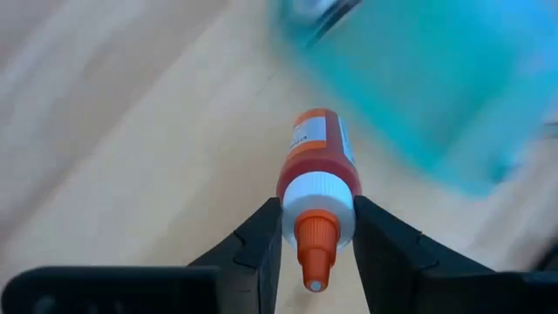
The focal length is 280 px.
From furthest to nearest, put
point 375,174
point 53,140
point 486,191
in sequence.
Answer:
point 486,191
point 375,174
point 53,140

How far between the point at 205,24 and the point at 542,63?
40.0cm

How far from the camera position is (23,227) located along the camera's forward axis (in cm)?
23.7

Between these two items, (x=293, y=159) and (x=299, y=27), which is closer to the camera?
(x=293, y=159)

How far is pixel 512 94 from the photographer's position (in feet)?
1.108

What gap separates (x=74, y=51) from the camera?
0.775 ft

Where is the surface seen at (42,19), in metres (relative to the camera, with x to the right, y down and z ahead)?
(-0.197, -0.115, 0.230)

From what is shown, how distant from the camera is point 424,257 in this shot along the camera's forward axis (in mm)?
61

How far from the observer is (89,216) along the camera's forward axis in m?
0.247

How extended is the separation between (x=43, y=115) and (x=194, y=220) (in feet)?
0.508

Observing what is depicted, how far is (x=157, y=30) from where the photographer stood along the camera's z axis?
250mm

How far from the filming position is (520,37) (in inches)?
13.15

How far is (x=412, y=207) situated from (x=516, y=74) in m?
0.207

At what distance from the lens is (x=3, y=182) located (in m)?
0.231

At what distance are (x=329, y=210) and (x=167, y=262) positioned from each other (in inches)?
8.85

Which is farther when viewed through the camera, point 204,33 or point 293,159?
point 204,33

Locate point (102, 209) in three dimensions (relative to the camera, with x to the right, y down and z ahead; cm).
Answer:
(-15.9, 4.5, 24.9)

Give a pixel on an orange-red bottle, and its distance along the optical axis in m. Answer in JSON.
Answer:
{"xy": [317, 174], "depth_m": 0.104}
